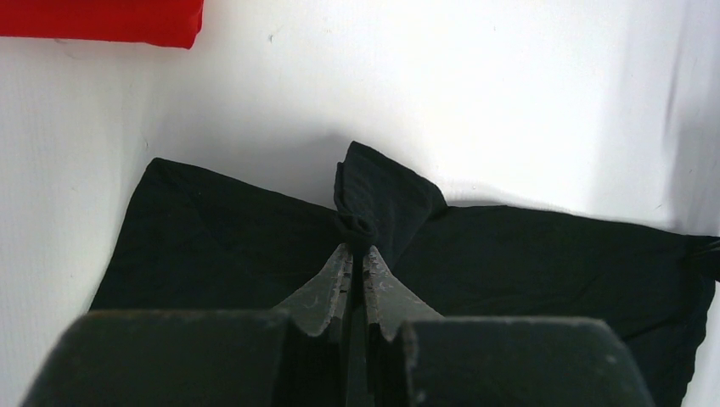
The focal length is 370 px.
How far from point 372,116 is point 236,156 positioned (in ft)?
0.362

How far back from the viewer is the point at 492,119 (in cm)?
33.1

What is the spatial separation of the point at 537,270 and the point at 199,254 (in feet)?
1.039

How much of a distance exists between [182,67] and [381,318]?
24.6 centimetres

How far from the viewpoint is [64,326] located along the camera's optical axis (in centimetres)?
24.8

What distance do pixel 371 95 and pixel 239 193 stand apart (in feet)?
0.423

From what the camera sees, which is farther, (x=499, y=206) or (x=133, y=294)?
(x=499, y=206)

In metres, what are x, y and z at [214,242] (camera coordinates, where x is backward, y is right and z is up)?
(-0.267, -0.108, -0.026)

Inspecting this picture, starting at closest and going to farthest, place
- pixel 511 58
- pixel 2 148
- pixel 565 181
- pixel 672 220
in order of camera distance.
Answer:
pixel 2 148 → pixel 511 58 → pixel 565 181 → pixel 672 220

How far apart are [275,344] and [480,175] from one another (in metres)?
0.325

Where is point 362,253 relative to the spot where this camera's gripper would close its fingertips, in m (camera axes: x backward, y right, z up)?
(0.011, 0.002, 0.001)

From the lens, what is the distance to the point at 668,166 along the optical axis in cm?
41.5

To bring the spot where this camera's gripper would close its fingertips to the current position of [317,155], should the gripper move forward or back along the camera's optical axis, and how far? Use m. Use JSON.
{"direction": "forward", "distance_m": 0.137}

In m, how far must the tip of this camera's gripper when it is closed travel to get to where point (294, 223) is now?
0.140

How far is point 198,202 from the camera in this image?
0.260m

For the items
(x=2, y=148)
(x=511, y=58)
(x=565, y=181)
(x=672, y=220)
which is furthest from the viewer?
(x=672, y=220)

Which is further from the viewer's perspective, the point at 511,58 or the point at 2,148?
the point at 511,58

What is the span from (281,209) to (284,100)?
0.082 m

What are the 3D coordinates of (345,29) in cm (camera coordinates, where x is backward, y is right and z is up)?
(-27.9, -1.3, 13.7)

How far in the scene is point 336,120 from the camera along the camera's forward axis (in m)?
0.287

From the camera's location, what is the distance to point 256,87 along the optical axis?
0.871 feet

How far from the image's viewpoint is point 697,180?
0.433 m

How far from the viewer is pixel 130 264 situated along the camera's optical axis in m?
0.253

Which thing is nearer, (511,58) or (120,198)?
(120,198)

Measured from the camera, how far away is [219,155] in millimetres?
264

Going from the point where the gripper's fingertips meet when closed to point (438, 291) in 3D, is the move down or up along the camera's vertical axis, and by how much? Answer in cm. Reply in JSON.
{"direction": "down", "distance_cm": 5.8}

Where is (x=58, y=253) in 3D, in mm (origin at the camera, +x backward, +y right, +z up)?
(-241, -203, -31)
